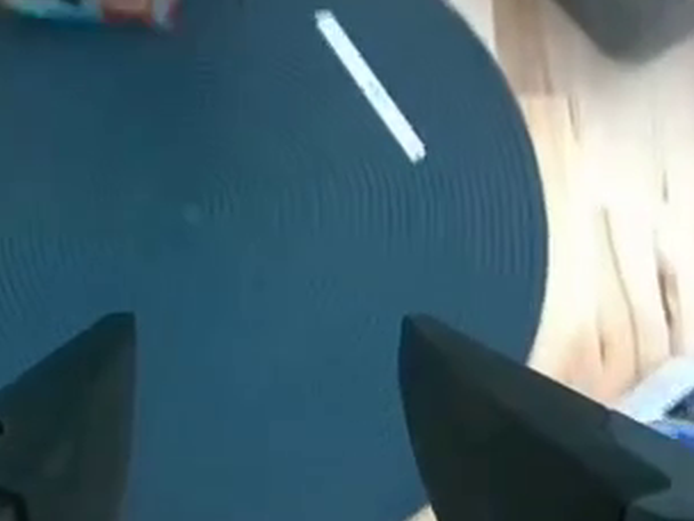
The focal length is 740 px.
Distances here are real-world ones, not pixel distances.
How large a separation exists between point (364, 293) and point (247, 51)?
15.1cm

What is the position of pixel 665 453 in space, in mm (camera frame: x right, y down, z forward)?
(27, 17, 73)

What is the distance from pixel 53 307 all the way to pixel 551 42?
0.317 metres

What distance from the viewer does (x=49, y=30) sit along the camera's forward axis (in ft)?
1.303

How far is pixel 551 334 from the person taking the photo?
1.369 feet

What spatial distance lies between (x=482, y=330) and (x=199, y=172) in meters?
0.171

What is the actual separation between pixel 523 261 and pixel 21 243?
0.269m

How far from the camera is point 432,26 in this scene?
435 mm

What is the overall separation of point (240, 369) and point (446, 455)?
29.8cm

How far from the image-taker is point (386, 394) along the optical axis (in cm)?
39.5

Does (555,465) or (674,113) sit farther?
(674,113)

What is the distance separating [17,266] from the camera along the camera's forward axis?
37.3cm

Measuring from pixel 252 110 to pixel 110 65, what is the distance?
0.085 m

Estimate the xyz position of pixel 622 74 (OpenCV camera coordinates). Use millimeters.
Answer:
(152, -106, 450)

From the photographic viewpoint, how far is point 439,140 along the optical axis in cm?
42.3

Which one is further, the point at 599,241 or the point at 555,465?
the point at 599,241

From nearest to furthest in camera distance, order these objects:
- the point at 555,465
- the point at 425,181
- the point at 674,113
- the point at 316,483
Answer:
the point at 555,465, the point at 316,483, the point at 425,181, the point at 674,113

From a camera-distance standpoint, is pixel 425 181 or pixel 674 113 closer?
pixel 425 181

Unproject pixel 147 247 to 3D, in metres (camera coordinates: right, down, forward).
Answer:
(-0.107, -0.006, 0.387)

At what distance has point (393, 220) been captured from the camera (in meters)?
0.411

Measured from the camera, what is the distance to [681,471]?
0.230 feet

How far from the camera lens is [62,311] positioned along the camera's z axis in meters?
0.373

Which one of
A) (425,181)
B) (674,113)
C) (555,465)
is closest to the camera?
(555,465)
